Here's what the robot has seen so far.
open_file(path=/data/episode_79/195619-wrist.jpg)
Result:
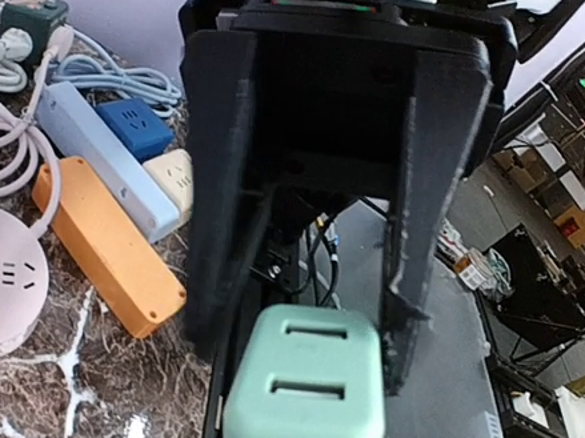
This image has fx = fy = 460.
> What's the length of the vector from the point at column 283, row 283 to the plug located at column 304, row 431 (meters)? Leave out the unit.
0.414
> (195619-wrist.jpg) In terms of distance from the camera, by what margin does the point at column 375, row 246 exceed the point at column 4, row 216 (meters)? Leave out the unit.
0.424
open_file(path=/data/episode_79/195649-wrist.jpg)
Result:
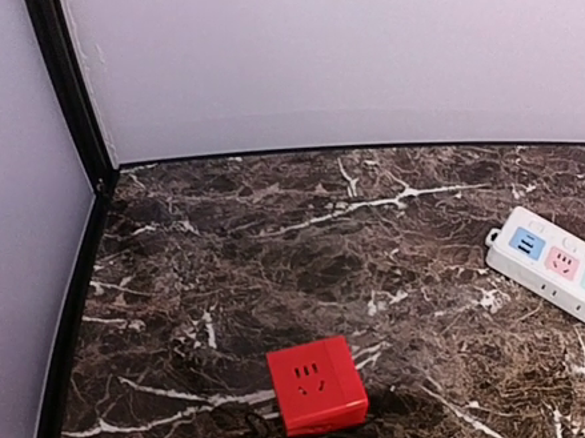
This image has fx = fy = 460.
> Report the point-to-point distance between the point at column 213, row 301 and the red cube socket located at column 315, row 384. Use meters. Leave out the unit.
0.155
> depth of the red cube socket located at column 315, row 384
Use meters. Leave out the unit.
0.299
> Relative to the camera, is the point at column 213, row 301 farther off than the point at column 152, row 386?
Yes.
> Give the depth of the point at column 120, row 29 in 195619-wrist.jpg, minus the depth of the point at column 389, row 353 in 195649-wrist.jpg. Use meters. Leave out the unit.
0.228
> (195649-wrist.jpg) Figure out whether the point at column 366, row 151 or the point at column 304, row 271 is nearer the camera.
point at column 304, row 271
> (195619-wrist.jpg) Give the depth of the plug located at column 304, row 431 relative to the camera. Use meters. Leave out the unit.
0.064
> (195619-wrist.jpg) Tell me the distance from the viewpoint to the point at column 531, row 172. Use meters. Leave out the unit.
4.559
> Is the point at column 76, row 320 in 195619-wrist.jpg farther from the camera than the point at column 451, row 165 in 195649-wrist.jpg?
No.
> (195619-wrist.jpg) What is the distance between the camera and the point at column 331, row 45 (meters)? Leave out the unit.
0.114
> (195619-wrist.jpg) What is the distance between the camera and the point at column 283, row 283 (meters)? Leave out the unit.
0.476
